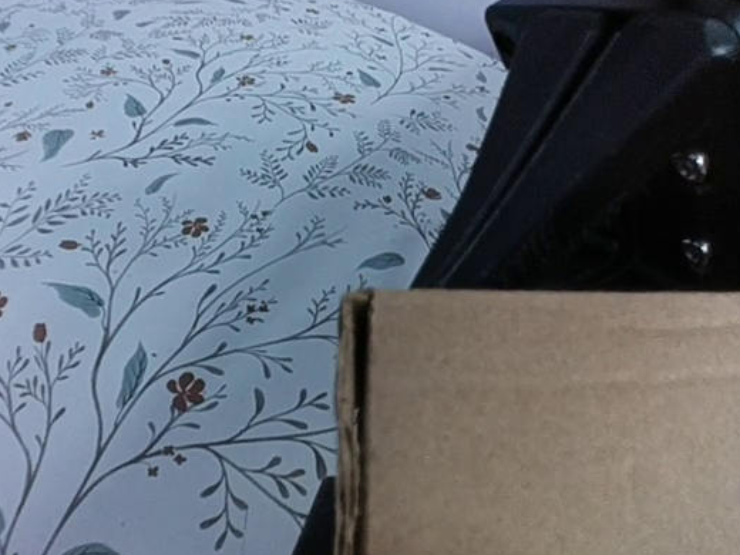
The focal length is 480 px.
> For the spot at <347, 49> and the spot at <231, 542>, how much farther from the camera is the first? Measure in centimeters. Roughly is fine. Format: JSON
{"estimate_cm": 28}
> For the spot at <494, 164> and the spot at <720, 513>, how much farther from the camera is the first? Measure in centimeters. Roughly is fine. Format: JSON
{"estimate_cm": 4}
> For the spot at <249, 47> and the spot at <78, 474>, how much farther from the camera is the first? Measure in centimeters. Roughly is fine. Format: JSON
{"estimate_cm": 24}
> Please determine how far apart the spot at <347, 49> and the spot at <720, 513> are. Measure in centimeters. Roughly is fine. Format: JSON
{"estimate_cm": 45}
> What's the distance to the spot at <609, 152> from the camera position? Measure in centimeters. Roughly is fine. Format: JSON
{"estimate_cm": 6}
> Can you estimate how far the spot at <249, 47> is from the spot at <494, 164>? Measure in centimeters. Roughly is fine. Format: JSON
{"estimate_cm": 36}
> what is distance between the spot at <609, 152> and the spot at <78, 474>
Measure in centimeters. Roughly is fine. Format: JSON
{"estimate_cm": 17}
